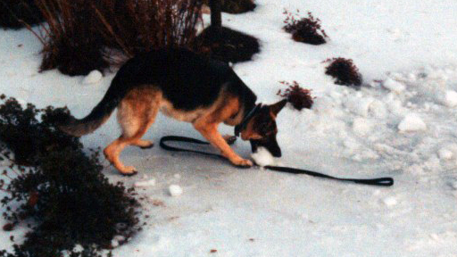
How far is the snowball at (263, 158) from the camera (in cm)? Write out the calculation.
Endpoints: (257, 148), (275, 165)
Actual size ≈ 20.1 cm
Size in the image = √((275 − 257)² + (165 − 148)²) = 25 px
Focal length ≈ 550 px
Depth = focal length × actual size ÷ size in the image = 550 × 20.1 ÷ 25 = 442.2 cm
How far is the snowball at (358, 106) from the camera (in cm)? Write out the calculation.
Endpoints: (346, 103), (372, 103)
Actual size ≈ 25.5 cm
Size in the image = 372 − 346 = 26 px
Depth = focal length × actual size ÷ size in the image = 550 × 25.5 ÷ 26 = 539.4 cm
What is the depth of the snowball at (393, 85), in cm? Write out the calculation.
Endpoints: (381, 80), (404, 90)
Actual size ≈ 26.9 cm
Size in the image = √((404 − 381)² + (90 − 80)²) = 25 px
Depth = focal length × actual size ÷ size in the image = 550 × 26.9 ÷ 25 = 591.8 cm
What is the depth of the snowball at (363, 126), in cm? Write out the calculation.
Endpoints: (351, 126), (372, 126)
Actual size ≈ 18.8 cm
Size in the image = 372 − 351 = 21 px
Depth = focal length × actual size ÷ size in the image = 550 × 18.8 ÷ 21 = 492.4 cm
